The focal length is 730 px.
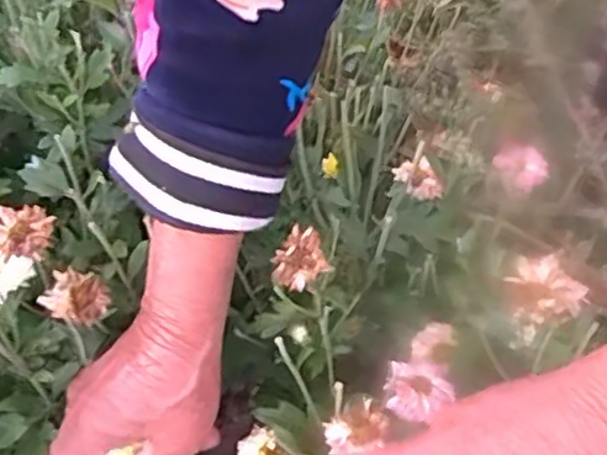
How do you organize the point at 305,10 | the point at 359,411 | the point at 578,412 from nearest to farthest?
the point at 578,412
the point at 305,10
the point at 359,411

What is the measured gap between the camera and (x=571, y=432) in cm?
23.9

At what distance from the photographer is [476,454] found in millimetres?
257

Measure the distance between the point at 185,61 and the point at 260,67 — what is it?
3.1 cm

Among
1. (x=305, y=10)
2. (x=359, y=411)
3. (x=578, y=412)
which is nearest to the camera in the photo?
(x=578, y=412)

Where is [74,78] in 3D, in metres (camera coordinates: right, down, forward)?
(-0.120, -0.078, 0.388)

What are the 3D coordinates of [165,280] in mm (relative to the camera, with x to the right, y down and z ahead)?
(-63, 24, 337)

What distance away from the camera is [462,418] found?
270mm

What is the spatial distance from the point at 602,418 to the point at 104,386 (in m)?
0.221

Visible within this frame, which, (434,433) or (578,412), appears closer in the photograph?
(578,412)

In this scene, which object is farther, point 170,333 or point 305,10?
point 170,333

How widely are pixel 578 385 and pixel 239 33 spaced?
0.611 ft

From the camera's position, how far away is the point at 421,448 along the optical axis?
0.279 meters

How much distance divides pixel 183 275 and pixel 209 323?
0.086 ft

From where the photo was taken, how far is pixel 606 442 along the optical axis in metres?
0.236

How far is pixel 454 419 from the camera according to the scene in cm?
27.3

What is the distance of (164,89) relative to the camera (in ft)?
1.024

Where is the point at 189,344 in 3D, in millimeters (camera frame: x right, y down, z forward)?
(-52, 54, 337)

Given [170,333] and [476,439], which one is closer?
[476,439]

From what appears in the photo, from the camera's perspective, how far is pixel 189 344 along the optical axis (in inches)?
13.27

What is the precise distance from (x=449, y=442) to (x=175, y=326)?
135 mm

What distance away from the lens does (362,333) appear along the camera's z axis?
0.407m

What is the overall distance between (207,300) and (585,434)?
17.2cm
